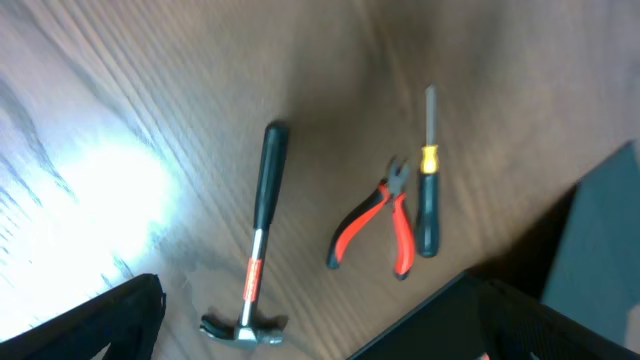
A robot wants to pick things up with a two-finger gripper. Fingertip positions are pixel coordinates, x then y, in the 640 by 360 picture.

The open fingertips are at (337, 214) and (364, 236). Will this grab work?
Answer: Yes

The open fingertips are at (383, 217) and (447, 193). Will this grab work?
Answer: Yes

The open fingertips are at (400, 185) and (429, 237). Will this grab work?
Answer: No

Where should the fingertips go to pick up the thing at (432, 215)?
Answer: [[389, 216], [443, 211]]

